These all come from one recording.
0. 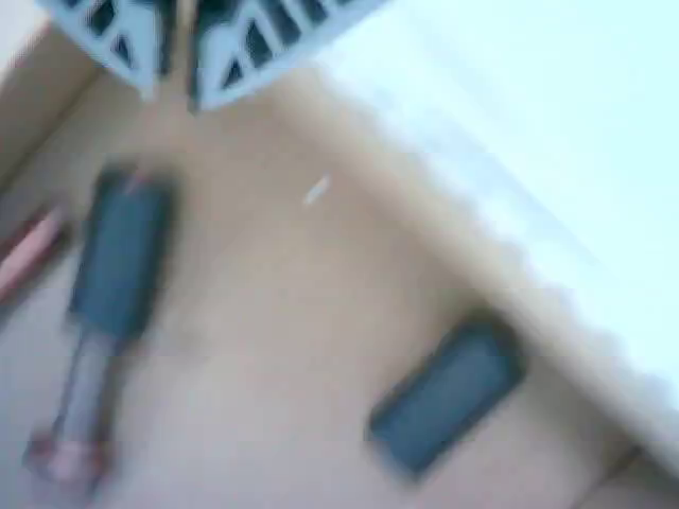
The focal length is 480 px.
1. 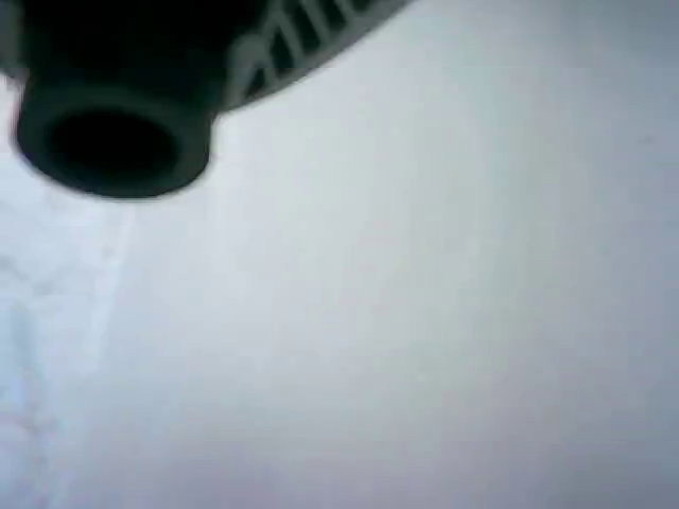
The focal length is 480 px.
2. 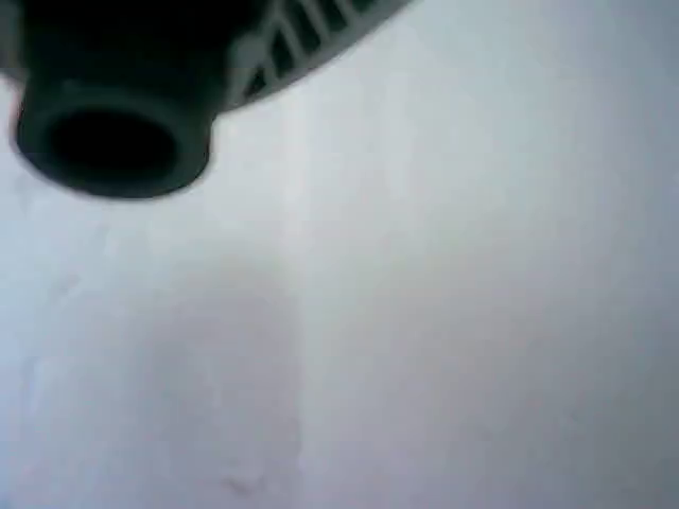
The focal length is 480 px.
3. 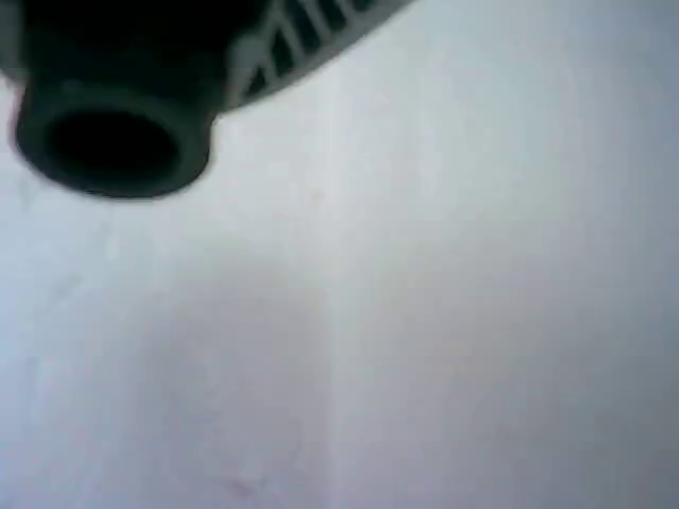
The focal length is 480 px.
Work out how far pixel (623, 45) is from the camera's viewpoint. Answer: 6.6 in
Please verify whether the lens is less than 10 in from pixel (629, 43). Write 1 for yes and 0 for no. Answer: 1
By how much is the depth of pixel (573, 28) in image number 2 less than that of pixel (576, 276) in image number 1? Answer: 2.3 in
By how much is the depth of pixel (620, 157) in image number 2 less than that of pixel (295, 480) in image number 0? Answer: 1.6 in
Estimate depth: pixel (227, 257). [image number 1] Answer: 8.7 in
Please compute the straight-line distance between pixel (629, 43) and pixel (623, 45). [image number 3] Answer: 0.1 in
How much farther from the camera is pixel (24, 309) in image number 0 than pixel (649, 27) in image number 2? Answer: 1.9 in
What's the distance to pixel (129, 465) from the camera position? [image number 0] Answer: 8.0 in
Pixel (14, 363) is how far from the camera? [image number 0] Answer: 8.1 in
